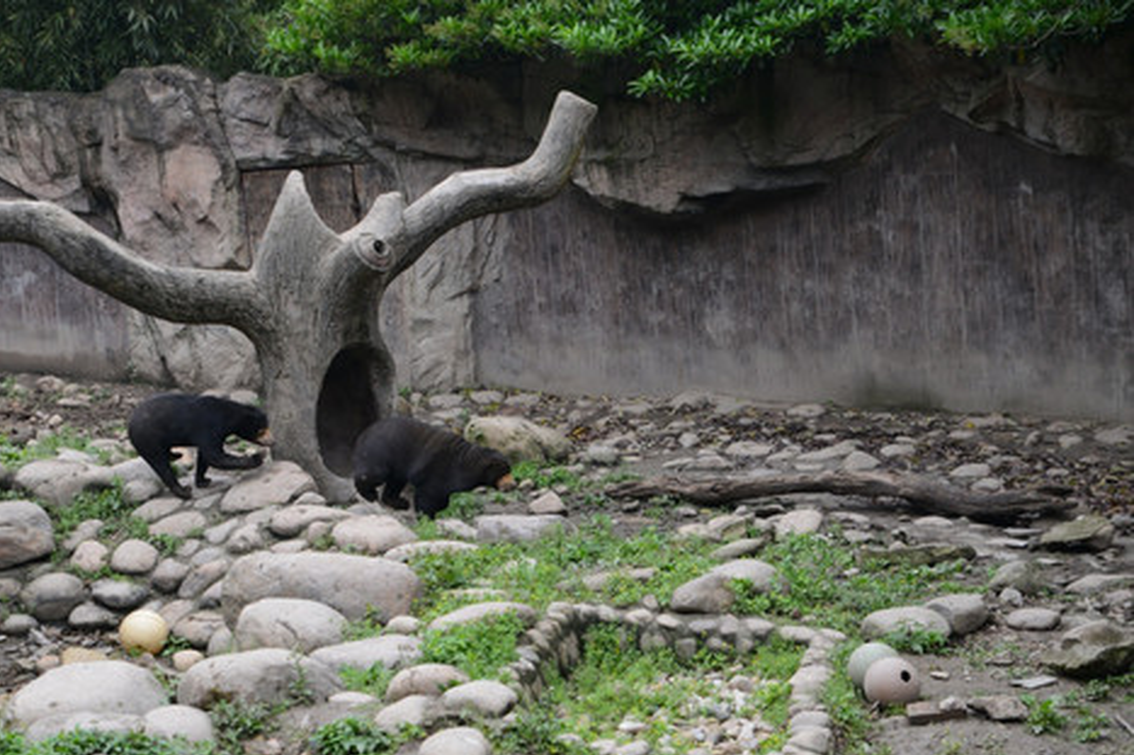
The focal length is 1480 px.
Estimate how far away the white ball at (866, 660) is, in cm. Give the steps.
Edge pixels: (850, 681), (890, 645)
Actual size ≈ 22.7 cm
Size in the image = sqrt((890 - 850)^2 + (681 - 645)^2) = 54 px
Distance = focal length * actual size / size in the image = 1480 * 22.7 / 54 = 622.1 cm
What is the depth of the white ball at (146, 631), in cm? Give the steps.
Edge pixels: (118, 631), (170, 631)
Actual size ≈ 27.7 cm
Size in the image = 170 - 118 = 52 px
Distance = focal length * actual size / size in the image = 1480 * 27.7 / 52 = 788.4 cm
